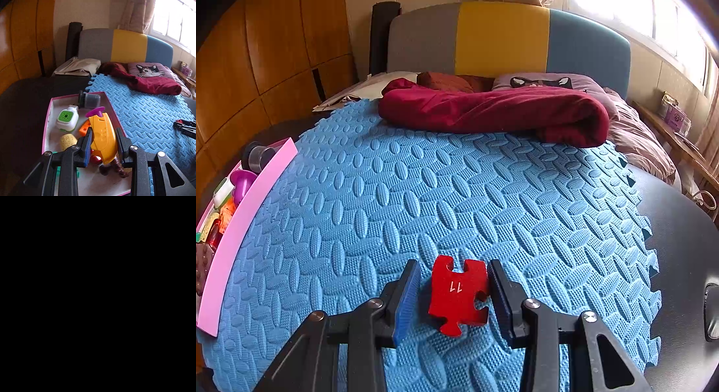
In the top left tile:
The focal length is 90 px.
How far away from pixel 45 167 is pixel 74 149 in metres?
0.033

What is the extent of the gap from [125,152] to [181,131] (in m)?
0.326

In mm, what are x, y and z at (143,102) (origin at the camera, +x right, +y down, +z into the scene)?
(177, 15, 336)

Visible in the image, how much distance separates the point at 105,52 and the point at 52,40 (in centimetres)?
87.2

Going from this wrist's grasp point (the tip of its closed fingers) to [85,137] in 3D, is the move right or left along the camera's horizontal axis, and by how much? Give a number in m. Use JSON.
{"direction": "left", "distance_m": 0.021}

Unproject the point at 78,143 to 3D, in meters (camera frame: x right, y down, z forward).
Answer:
(-0.021, 0.045, 0.084)

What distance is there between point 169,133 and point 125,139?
0.830 feet

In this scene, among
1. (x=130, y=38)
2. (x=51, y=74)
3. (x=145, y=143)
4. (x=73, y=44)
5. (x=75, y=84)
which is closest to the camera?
(x=145, y=143)

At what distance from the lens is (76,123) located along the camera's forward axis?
0.225m

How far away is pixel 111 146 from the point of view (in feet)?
0.299

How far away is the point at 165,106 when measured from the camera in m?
0.326

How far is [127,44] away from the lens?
32.71 inches

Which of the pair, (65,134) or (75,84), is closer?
(65,134)

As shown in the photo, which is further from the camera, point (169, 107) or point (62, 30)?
point (62, 30)

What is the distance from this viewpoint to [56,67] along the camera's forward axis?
1.354 meters

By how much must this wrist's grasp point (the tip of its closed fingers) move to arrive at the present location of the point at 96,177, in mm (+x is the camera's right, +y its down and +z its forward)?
(-15, 117, 11)

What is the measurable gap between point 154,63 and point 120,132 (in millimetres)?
961

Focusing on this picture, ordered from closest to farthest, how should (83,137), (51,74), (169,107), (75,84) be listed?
(83,137) → (169,107) → (75,84) → (51,74)

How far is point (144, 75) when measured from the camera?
686 millimetres

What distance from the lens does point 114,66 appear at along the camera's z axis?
0.629 m

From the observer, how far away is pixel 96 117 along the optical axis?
120mm

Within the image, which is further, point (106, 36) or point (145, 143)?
point (106, 36)

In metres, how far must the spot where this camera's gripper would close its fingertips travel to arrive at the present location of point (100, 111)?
0.112

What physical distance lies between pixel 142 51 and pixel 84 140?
1.048 m

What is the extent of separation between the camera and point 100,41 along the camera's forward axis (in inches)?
34.39

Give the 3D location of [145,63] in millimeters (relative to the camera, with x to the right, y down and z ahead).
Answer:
(476, -370, 819)

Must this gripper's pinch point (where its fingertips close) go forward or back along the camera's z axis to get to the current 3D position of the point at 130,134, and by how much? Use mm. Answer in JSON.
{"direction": "forward", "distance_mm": 99}
